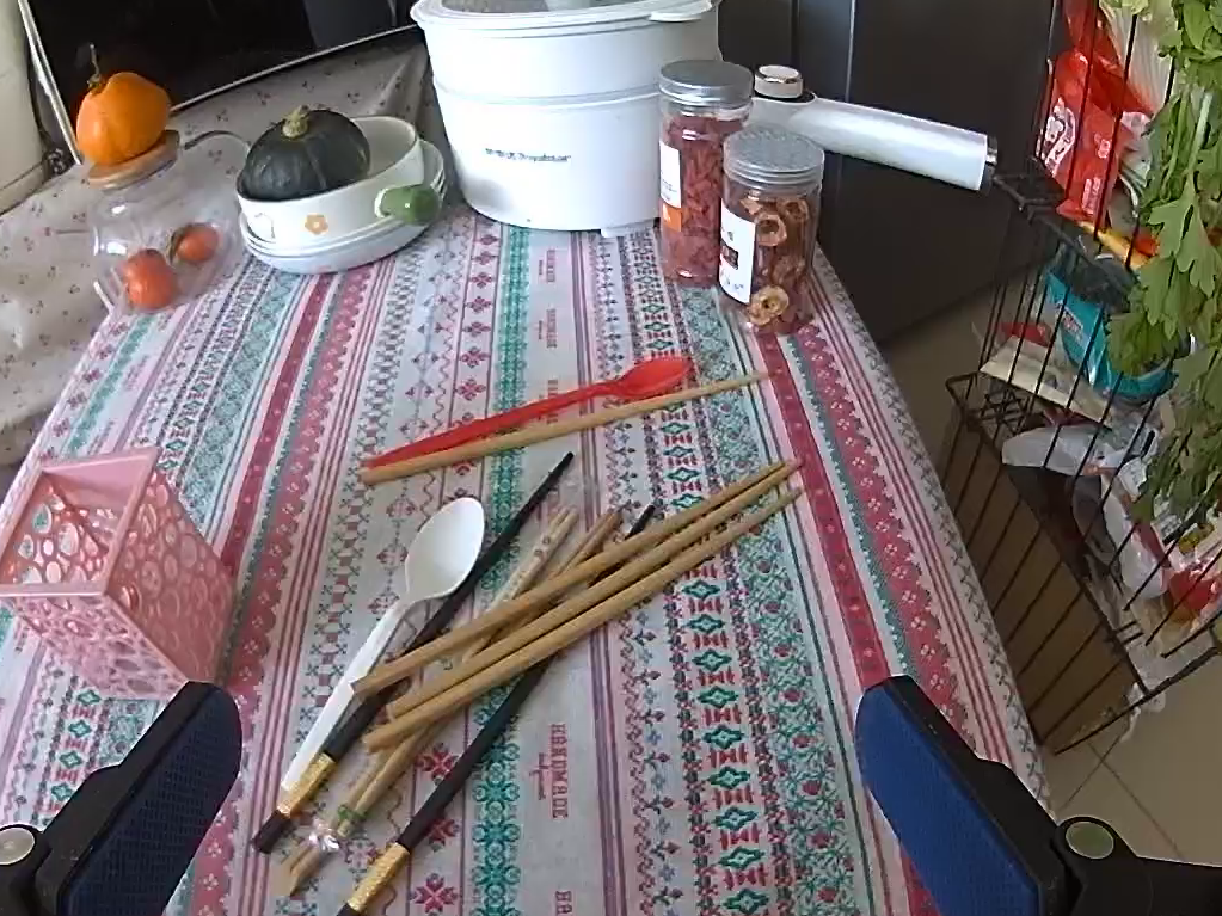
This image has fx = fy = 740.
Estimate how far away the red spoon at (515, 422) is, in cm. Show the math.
Physical span: about 16.9 cm
Endpoints: (414, 457), (690, 364)
Apparent span = sqrt((690 - 414)^2 + (457 - 364)^2) = 291 px
Depth = focal length * physical span / apparent span = 740 * 16.9 / 291 = 43.0 cm
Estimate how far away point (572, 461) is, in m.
0.396
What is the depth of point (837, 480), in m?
0.364
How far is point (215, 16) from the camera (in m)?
0.537
